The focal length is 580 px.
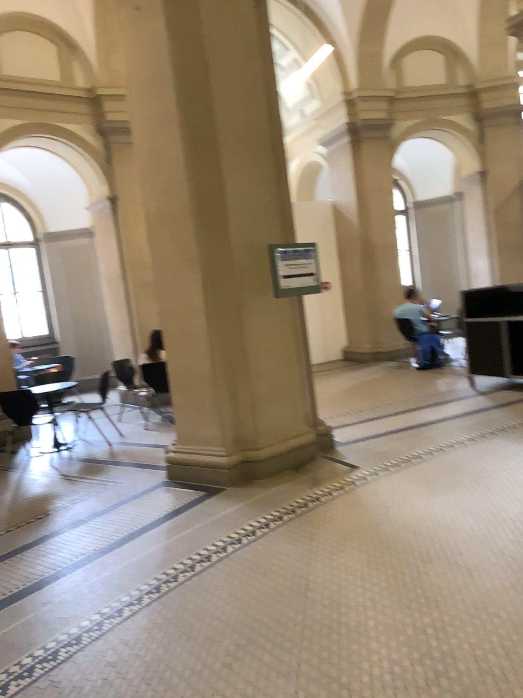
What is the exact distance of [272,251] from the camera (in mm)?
4367

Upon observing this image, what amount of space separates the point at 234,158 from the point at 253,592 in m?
3.22

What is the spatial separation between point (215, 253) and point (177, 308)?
53 centimetres

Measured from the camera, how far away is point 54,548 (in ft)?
12.3

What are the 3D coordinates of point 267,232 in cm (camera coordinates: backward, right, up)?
(-474, 4, 94)

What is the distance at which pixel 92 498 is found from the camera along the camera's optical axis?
4594mm

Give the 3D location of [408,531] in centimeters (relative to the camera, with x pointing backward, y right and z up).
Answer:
(-332, 83, -105)

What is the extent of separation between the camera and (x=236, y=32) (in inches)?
181

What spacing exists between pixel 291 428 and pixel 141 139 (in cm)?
267

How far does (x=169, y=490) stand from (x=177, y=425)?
543mm

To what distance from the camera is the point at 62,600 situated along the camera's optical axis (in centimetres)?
305

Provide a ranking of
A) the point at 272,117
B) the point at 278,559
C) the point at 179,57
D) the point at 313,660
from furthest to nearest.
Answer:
the point at 272,117 → the point at 179,57 → the point at 278,559 → the point at 313,660

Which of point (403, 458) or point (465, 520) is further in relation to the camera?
point (403, 458)

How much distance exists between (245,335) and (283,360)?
438 mm

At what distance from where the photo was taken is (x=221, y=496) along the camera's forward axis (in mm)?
4336

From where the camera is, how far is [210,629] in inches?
102

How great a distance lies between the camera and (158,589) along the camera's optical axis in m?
3.01

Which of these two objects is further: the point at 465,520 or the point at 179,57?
the point at 179,57

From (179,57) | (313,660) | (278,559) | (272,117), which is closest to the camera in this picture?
(313,660)

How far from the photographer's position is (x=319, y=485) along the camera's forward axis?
4.30 m

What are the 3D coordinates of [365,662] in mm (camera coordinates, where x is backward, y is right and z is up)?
(-2240, 394, -1213)

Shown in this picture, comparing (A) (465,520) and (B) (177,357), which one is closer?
(A) (465,520)

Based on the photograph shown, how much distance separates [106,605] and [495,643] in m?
1.82
